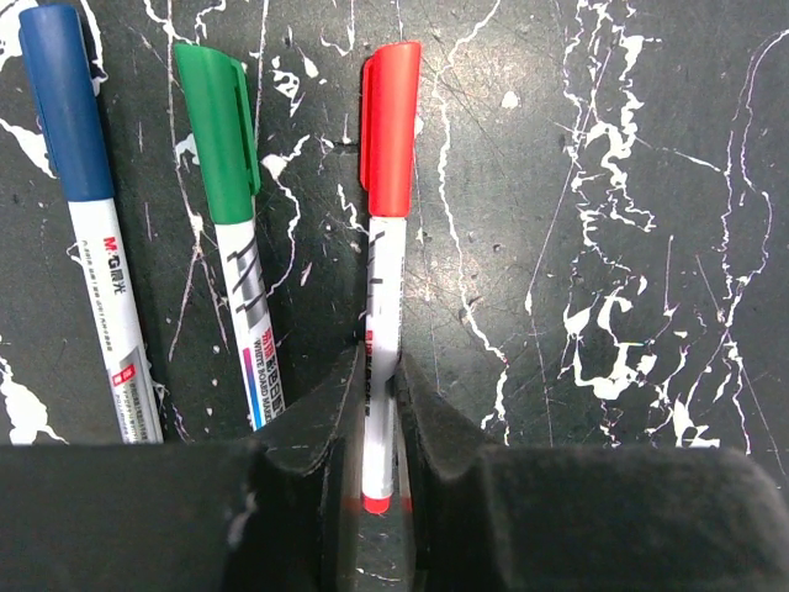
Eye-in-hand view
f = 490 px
What's the real length of the red pen cap @ (390, 79), longest dimension?
A. 1.6 inches B. 0.5 inches C. 0.9 inches
Answer: A
Distance between the red pen cap @ (390, 79) and the blue pen @ (51, 31) please
A. 2.0 inches B. 2.9 inches
Answer: B
